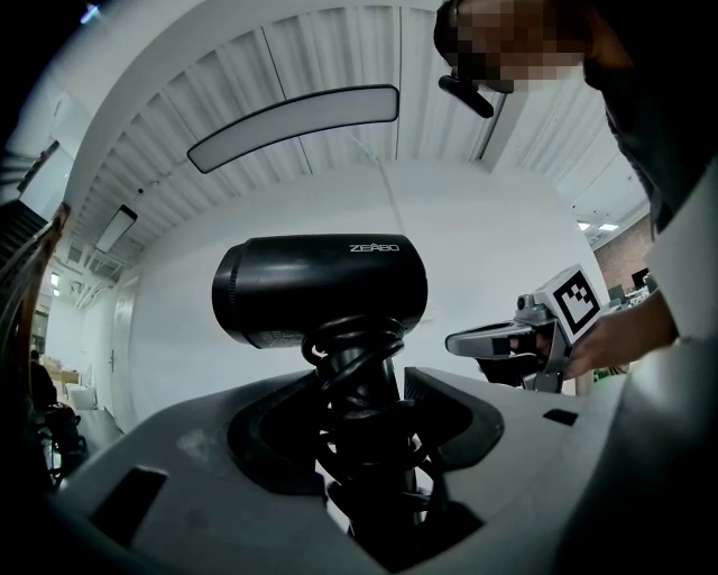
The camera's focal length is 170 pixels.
what is distance of point column 445, row 244 to the camera
Round it. Say it as you would aloud.
=> ninety centimetres
How far is the barrel seen at column 279, row 292 from where the picture was taken? Round it. Say it as you would aloud.
=> nine centimetres
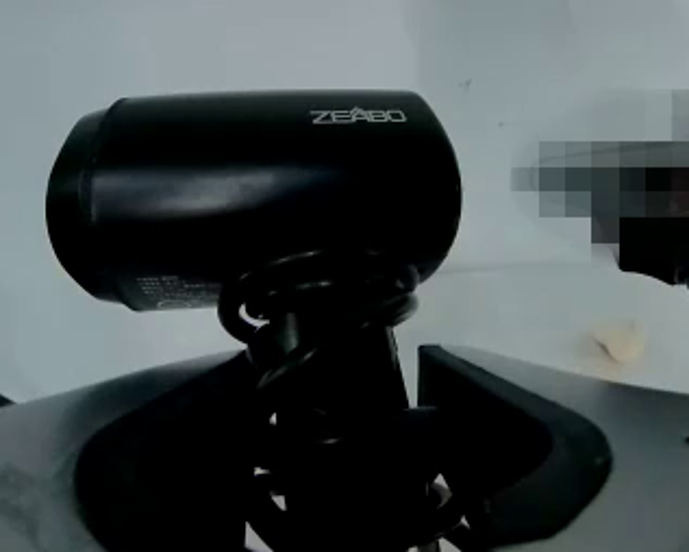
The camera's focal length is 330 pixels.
what is distance of point column 79, row 3 to the camera
Round it. Say it as you would aloud.
=> twenty-six centimetres
How far is the black hair dryer seen at column 255, row 194 from where the picture was taken? Round it. Say it as you would aloud.
=> nine centimetres
